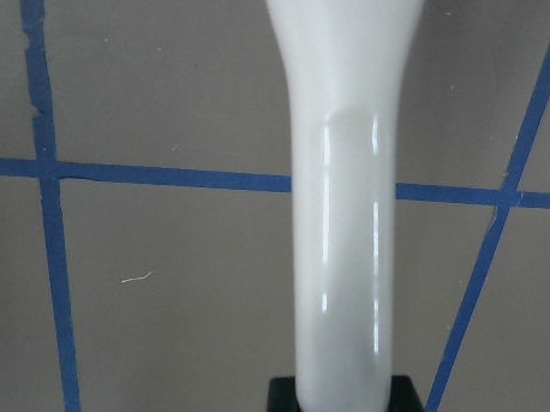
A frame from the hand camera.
(1) How far back from the lens is the surface at (x=282, y=207)?
A: 464 mm
B: 709 mm
C: 304 mm
D: 1084 mm
Solution: C
(2) is the camera less than 200 mm away from the surface at (x=99, y=262)
A: No
B: Yes
Solution: A
(3) Compared with the surface at (x=7, y=408), is the surface at (x=168, y=6) farther from the camera?
A: No
B: Yes
Solution: A
(4) what's the real distance the surface at (x=168, y=6) to the surface at (x=7, y=408)
A: 276 mm
B: 525 mm
C: 145 mm
D: 76 mm
Solution: A
(5) What's the z-distance of the surface at (x=384, y=304) from the camera?
A: 120 mm
B: 176 mm
Solution: A
(6) Report the depth value at the surface at (x=315, y=350).
A: 123 mm
B: 237 mm
C: 457 mm
Solution: A
